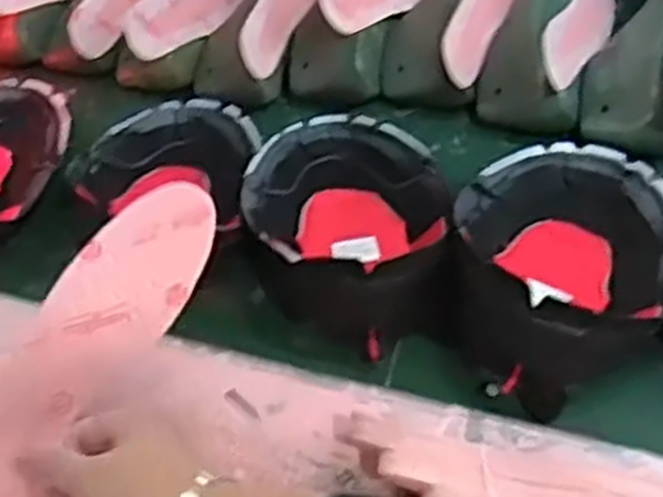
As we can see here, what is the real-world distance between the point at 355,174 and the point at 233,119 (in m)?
0.157

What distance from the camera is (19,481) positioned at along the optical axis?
20.62 inches

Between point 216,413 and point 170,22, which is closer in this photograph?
point 216,413

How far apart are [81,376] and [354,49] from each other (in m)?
0.471

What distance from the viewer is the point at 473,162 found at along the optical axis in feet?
2.783

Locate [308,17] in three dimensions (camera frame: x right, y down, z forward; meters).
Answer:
(-0.024, -0.236, 0.939)

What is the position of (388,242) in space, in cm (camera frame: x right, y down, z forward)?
(4.6, -0.6, 77.1)

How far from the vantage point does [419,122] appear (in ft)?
2.924

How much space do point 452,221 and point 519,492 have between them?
0.779 ft

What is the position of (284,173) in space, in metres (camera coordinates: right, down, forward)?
(-0.042, -0.067, 0.821)

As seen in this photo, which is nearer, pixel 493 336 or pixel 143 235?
pixel 143 235

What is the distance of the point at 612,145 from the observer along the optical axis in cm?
81.8

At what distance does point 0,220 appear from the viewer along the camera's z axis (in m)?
0.836

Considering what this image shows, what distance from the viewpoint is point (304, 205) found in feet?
2.650

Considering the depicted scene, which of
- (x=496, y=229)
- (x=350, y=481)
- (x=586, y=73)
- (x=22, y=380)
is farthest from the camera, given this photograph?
(x=586, y=73)

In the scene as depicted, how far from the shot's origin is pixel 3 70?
3.267ft

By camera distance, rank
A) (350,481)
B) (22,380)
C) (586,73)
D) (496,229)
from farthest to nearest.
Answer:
(586,73) > (496,229) > (350,481) > (22,380)

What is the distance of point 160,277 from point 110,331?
0.043 meters

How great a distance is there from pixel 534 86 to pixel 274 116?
253 mm

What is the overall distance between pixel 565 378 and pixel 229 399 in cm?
24.4

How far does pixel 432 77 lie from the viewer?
89.0cm

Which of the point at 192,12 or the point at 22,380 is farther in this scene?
the point at 192,12

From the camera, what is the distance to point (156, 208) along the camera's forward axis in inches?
22.07
